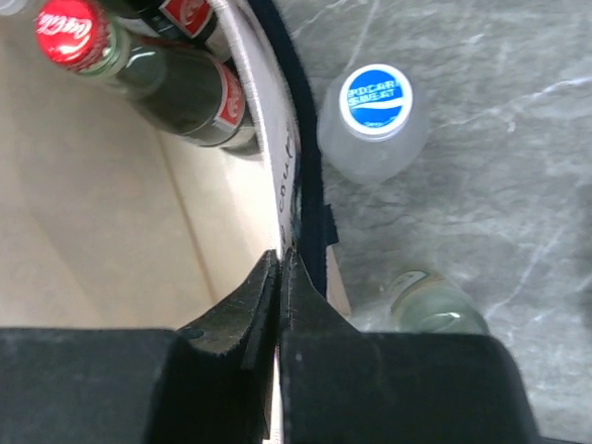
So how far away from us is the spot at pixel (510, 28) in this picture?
34.0 centimetres
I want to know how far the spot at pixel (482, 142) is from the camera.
35.1 centimetres
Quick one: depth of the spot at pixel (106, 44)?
14.8 centimetres
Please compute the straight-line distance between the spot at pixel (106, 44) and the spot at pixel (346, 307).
30.4 centimetres
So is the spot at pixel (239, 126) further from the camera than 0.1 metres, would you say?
yes
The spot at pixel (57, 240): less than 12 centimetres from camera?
no
